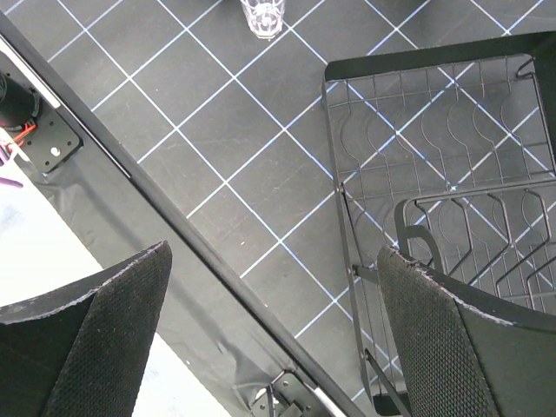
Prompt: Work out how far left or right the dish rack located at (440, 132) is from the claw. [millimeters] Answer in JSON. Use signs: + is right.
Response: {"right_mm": 220}

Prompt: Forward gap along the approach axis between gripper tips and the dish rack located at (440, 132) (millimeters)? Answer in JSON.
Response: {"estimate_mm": 292}

